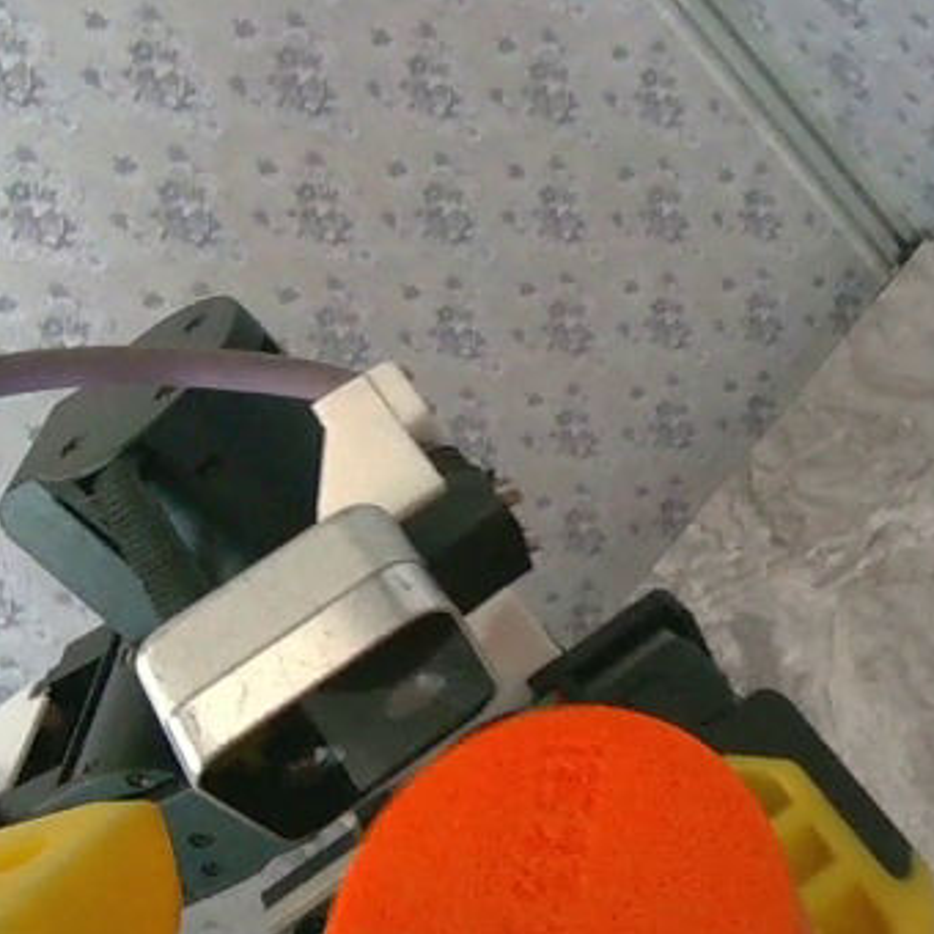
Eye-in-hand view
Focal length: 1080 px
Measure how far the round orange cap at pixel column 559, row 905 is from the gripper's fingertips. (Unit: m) 0.019 meters
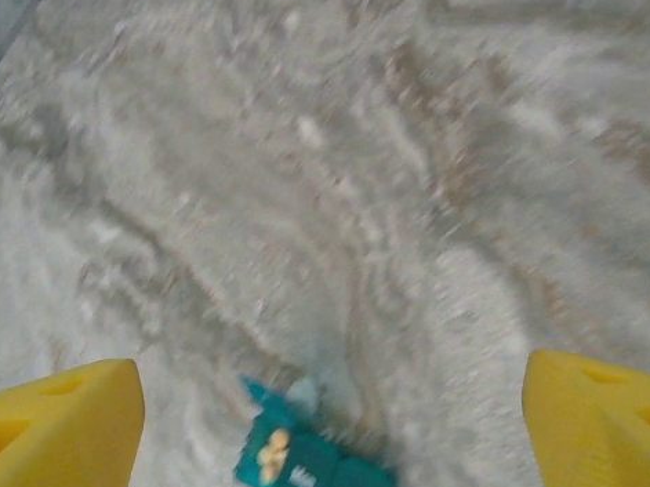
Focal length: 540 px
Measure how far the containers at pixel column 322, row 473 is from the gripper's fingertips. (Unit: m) 0.222 meters
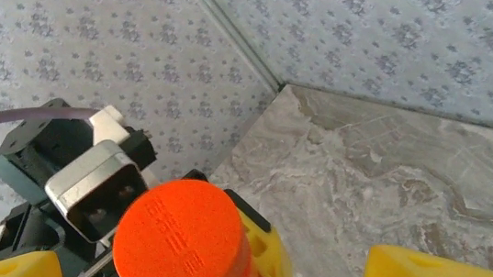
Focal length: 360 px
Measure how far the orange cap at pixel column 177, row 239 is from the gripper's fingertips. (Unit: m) 0.041 meters
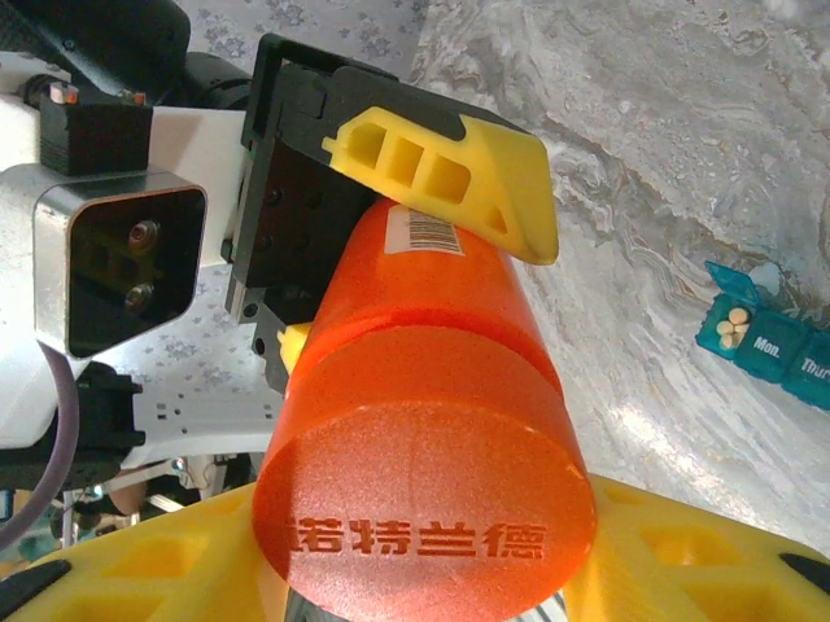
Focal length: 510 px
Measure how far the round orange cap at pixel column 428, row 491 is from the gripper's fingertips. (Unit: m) 0.027 meters
